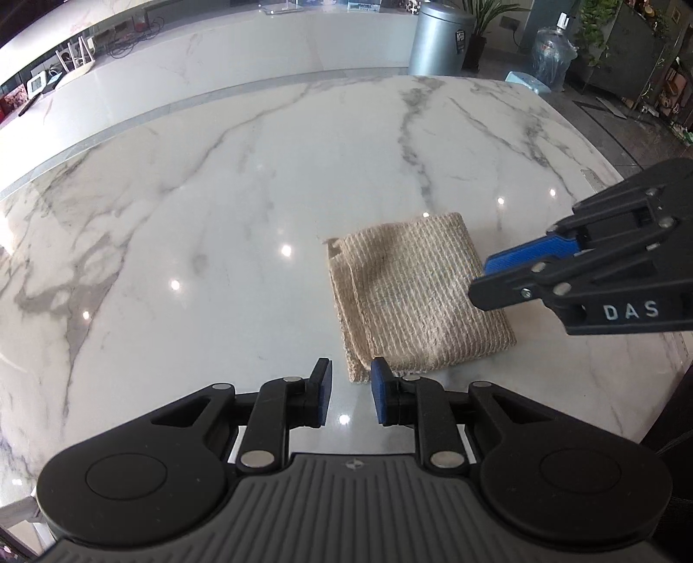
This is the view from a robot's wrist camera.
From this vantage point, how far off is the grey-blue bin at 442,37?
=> 102.8 centimetres
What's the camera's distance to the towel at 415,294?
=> 21.9 centimetres
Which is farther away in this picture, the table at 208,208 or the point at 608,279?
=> The table at 208,208
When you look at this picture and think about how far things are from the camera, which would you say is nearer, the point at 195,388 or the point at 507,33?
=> The point at 195,388
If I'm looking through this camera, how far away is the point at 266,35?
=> 100.3 centimetres
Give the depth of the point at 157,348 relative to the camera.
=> 20.4 centimetres
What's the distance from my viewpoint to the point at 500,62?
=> 161.7 centimetres
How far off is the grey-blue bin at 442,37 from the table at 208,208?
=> 135.0 centimetres
